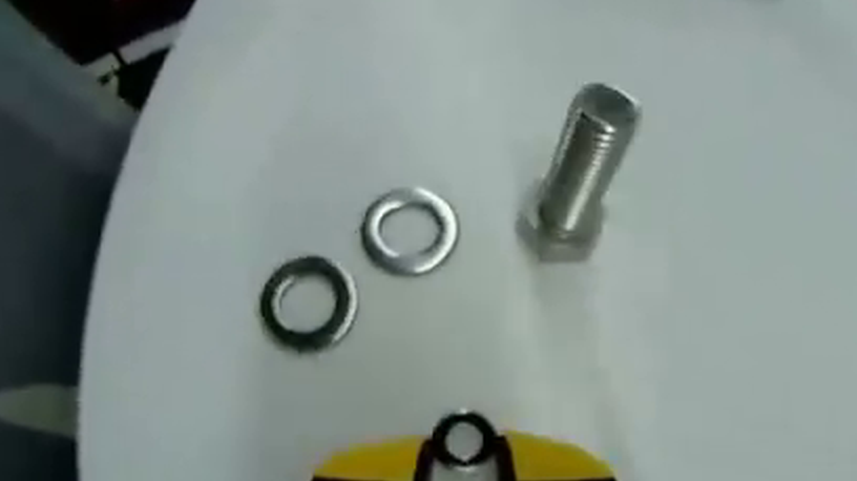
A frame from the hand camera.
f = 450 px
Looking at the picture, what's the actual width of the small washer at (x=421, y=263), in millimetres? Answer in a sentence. The real-world width of the small washer at (x=421, y=263) is close to 35 millimetres.
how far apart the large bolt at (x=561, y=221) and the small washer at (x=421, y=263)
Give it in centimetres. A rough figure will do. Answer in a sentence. As the crow flies, the large bolt at (x=561, y=221) to the small washer at (x=421, y=263) is 5 centimetres.
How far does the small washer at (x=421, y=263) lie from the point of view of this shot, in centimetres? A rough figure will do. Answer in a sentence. The z-distance from the camera to the small washer at (x=421, y=263) is 16 centimetres.
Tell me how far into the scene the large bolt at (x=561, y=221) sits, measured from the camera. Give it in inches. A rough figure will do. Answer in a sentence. The z-distance from the camera to the large bolt at (x=561, y=221) is 6 inches.
